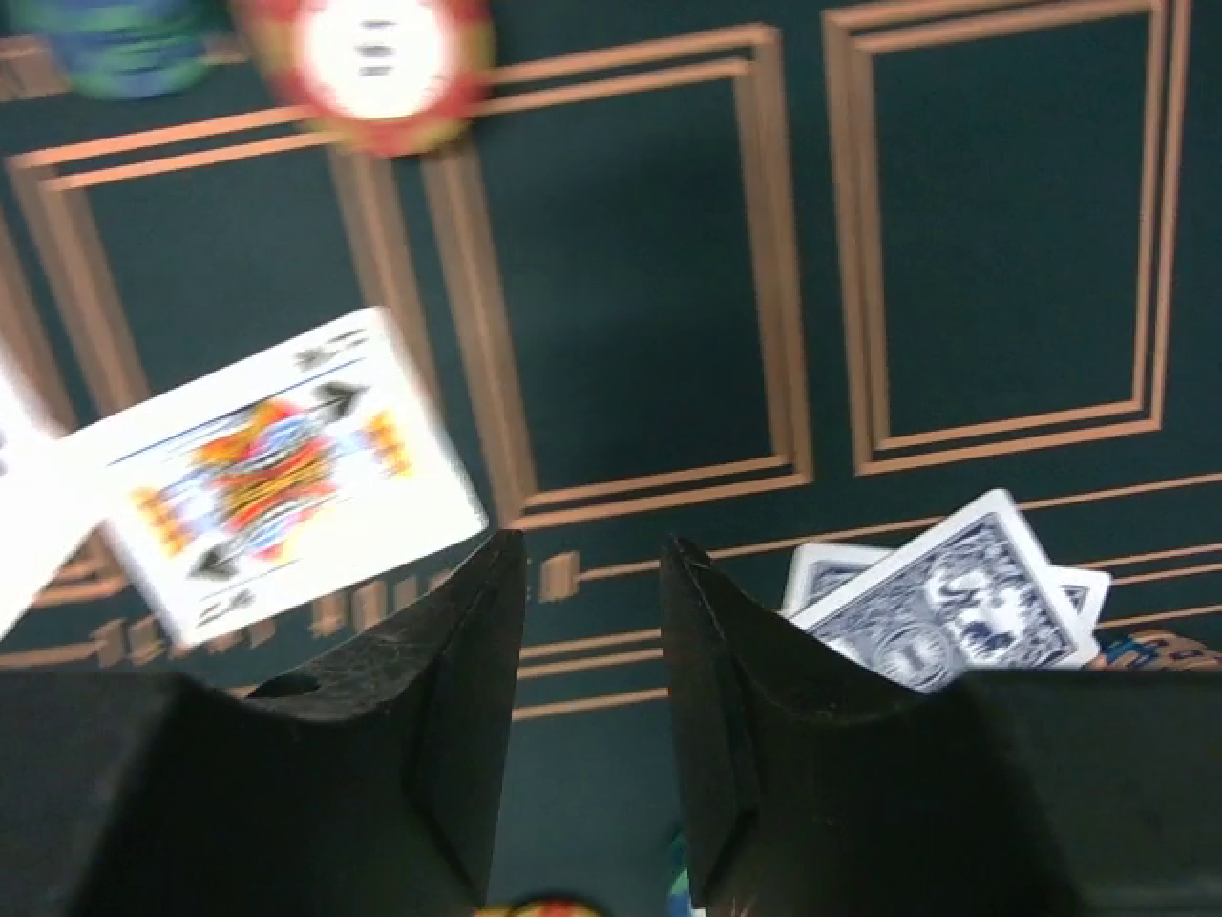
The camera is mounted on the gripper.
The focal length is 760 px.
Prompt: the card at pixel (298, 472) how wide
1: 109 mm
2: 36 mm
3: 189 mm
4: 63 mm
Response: 4

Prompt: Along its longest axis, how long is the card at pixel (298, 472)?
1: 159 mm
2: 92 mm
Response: 2

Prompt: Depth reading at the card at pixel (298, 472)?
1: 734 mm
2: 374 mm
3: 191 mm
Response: 3

